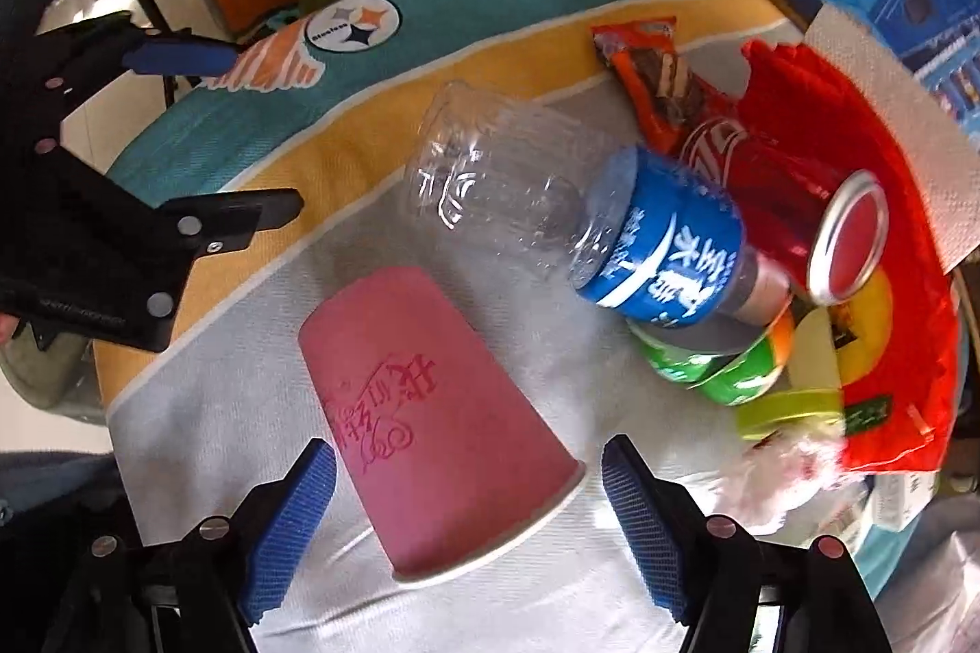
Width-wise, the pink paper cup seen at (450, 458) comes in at 5.1 cm.
